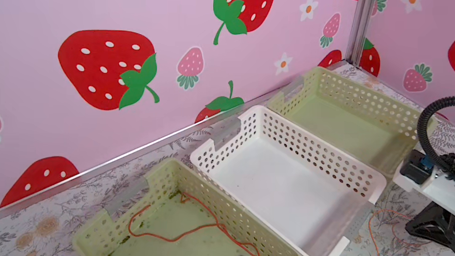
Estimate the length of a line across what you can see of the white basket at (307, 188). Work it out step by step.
Physical size ≈ 30.4 cm
Edge pixels: (233, 125), (359, 228)
Size in pixels = √((359 - 233)² + (228 - 125)²) = 163 px
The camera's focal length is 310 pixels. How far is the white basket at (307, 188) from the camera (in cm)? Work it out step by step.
Distance = focal length · physical size / size in pixels = 310 · 30.4 / 163 = 57.8 cm
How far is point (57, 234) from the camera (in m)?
0.57
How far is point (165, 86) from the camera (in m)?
0.70
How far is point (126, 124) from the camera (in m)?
0.69
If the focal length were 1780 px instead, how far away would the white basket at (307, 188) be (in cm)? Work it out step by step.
Distance = focal length · physical size / size in pixels = 1780 · 30.4 / 163 = 332.0 cm
